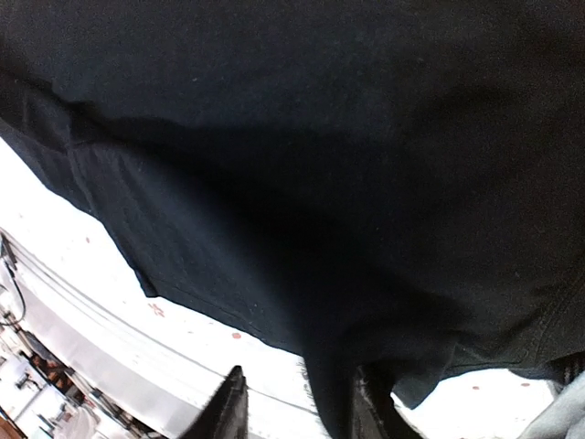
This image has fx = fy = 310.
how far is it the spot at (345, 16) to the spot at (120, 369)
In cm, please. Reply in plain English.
approx 52.1 cm
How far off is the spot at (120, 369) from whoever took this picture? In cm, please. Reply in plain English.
Approximately 39.7 cm.
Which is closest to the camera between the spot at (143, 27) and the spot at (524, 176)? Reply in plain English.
the spot at (524, 176)
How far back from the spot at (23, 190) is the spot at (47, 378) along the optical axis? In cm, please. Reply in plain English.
Close to 215.5 cm.
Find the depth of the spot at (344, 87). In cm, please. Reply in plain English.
10.2 cm or so.
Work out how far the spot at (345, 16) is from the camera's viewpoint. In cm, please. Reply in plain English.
I'd estimate 8.8 cm.
